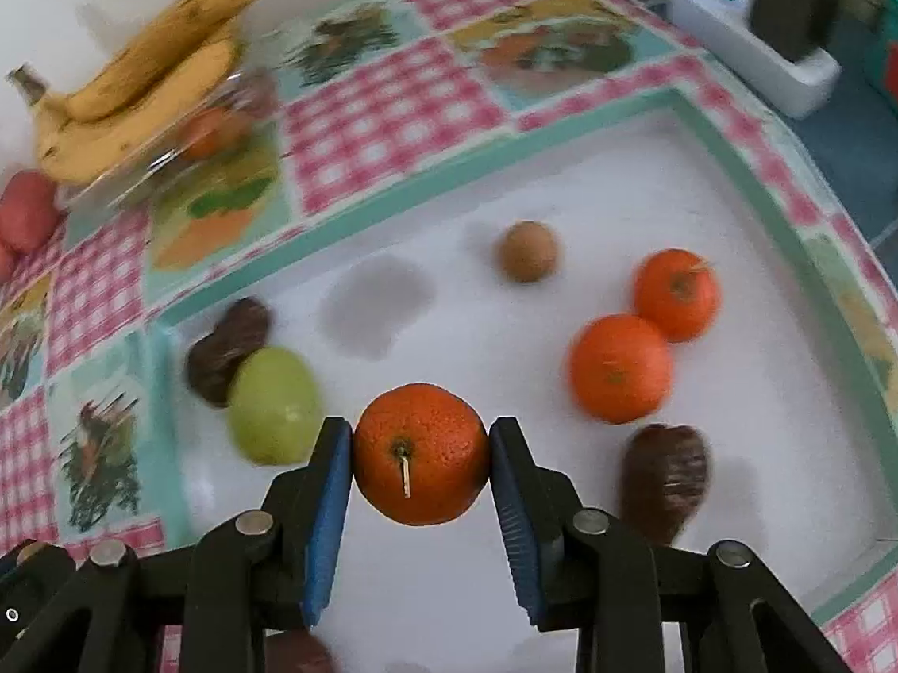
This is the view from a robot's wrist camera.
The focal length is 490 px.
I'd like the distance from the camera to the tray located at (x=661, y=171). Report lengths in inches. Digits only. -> 8.1
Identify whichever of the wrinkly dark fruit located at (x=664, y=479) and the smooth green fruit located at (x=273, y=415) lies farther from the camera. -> smooth green fruit
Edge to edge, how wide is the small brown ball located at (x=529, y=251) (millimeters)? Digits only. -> 28
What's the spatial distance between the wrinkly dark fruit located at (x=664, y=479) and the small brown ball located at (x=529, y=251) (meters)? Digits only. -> 0.101
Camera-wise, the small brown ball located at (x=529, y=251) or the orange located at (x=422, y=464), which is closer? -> orange
